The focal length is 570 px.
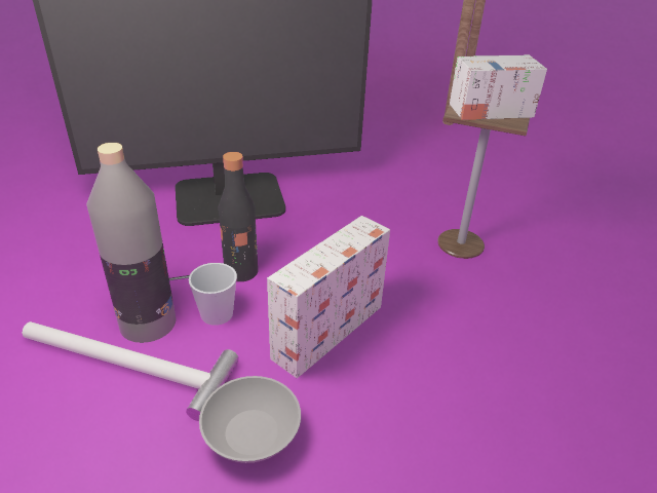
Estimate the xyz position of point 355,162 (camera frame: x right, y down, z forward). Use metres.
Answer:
(0.065, -0.198, 1.361)

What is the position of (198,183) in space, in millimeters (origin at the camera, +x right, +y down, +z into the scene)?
(-281, -137, 1244)

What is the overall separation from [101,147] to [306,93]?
481mm

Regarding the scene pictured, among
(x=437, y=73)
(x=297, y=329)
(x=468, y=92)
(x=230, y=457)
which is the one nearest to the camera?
(x=230, y=457)

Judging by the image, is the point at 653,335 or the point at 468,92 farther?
the point at 653,335

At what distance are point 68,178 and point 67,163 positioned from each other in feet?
0.221

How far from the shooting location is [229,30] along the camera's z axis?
3.297 feet

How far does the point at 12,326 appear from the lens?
90.4 centimetres

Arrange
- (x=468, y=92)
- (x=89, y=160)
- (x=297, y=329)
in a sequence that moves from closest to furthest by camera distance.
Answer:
(x=297, y=329)
(x=468, y=92)
(x=89, y=160)

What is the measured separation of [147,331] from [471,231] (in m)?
0.648

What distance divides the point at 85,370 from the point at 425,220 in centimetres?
69.1

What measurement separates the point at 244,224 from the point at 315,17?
1.312 feet

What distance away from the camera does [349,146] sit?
1.202m

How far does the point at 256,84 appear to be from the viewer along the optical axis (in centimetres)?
107.5

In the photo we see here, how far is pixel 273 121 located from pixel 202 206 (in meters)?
0.226

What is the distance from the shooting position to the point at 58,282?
0.988 metres

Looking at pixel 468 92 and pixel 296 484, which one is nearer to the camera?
pixel 296 484

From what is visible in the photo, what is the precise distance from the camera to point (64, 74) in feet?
3.229

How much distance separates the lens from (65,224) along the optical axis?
112.4cm

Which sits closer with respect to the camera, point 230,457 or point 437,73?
point 230,457

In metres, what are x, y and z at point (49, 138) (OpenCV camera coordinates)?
(-0.683, -0.265, 1.407)

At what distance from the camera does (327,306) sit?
819mm

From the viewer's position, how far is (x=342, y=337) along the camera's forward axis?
89.9 cm
